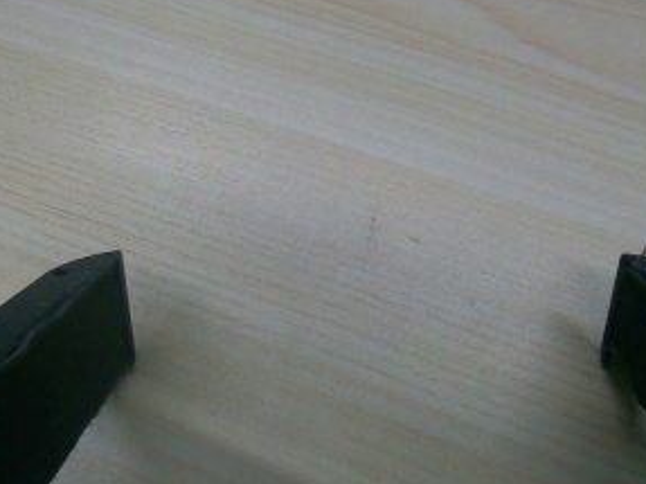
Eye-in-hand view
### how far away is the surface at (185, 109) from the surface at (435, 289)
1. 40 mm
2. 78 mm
2.

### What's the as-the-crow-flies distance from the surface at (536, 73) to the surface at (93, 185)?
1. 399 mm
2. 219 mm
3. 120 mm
3.

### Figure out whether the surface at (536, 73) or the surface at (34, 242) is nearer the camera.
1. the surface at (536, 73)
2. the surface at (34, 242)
2.

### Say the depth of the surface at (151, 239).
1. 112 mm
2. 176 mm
1.

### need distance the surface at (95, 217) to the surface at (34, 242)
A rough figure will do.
14 mm

